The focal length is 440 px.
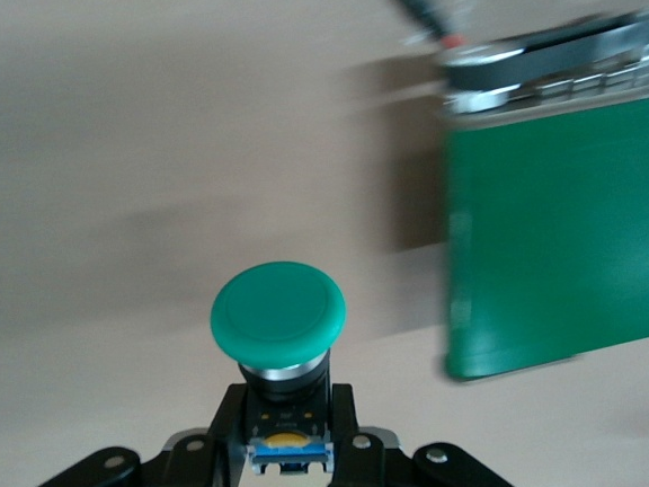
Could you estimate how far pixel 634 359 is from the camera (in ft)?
1.29

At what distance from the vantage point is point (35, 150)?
211 mm

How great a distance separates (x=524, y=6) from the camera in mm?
218

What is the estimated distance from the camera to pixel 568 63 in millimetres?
177

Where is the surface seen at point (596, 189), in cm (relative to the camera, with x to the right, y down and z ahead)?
(12.4, -2.4, 19.9)

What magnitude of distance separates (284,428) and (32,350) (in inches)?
8.72

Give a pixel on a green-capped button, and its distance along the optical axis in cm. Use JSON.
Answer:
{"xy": [277, 317], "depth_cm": 11.9}

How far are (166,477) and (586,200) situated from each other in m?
0.20

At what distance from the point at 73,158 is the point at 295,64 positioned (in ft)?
0.40

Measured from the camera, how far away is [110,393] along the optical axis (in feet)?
0.99

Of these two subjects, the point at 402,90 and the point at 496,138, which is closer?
the point at 496,138

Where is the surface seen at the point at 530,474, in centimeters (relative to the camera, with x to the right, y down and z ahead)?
(22.0, 24.7, 46.7)

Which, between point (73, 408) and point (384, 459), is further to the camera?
point (73, 408)

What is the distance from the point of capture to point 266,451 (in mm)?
142

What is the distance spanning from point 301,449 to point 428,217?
0.17 m

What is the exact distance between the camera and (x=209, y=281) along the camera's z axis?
268 millimetres

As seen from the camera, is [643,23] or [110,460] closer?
[110,460]

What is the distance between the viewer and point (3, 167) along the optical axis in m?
0.21
